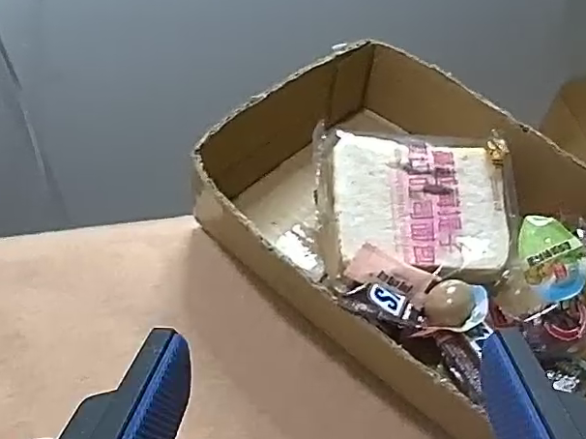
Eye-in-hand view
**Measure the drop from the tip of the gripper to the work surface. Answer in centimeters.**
The tips are 17 cm up.

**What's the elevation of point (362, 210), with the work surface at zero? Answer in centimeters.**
Its height is 4 cm.

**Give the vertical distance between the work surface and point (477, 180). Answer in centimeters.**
Its height is 5 cm.

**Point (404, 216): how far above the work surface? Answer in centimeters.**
It's 4 cm up.

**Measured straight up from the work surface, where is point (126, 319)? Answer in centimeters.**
Its height is 0 cm.

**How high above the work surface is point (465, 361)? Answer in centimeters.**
It's 3 cm up.

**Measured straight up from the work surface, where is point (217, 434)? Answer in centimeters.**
It's 0 cm up.

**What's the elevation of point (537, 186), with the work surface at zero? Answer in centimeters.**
It's 3 cm up.

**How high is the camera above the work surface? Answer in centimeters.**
It's 30 cm up.

